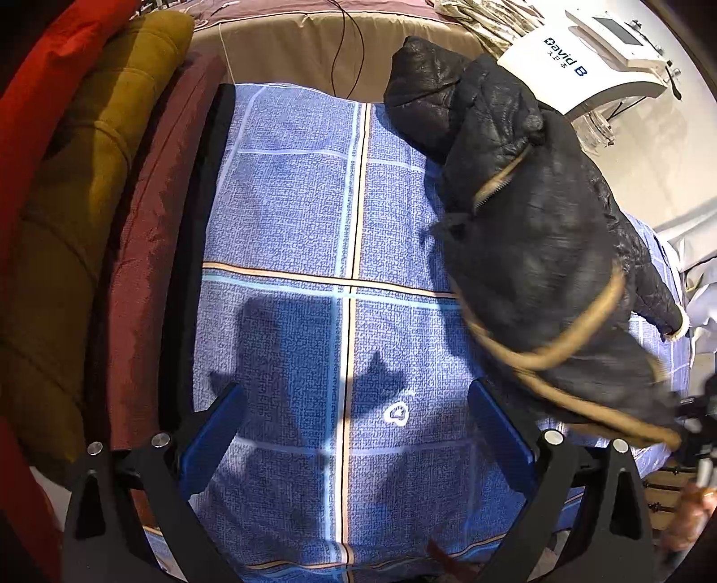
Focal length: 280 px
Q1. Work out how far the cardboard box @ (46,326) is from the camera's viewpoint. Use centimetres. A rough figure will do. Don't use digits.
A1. No cardboard box in view

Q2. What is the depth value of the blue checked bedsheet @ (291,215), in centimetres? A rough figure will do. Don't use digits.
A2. Twenty-three centimetres

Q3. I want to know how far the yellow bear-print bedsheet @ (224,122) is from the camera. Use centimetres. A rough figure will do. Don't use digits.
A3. Not in frame

